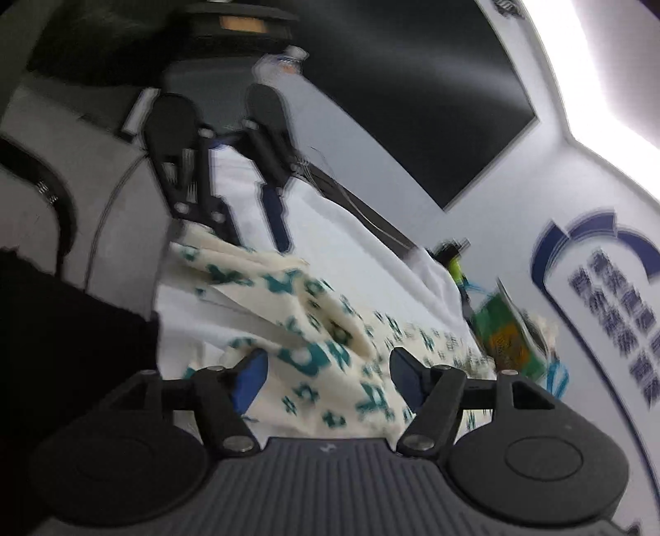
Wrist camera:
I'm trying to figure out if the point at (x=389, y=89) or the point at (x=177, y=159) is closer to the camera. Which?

The point at (x=177, y=159)

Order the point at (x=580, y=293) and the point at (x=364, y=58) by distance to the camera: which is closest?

The point at (x=364, y=58)

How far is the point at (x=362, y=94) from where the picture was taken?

Approximately 182cm

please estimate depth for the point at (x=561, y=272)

Approximately 225cm

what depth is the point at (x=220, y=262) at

Approximately 19cm

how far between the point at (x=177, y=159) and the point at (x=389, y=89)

Approximately 215cm

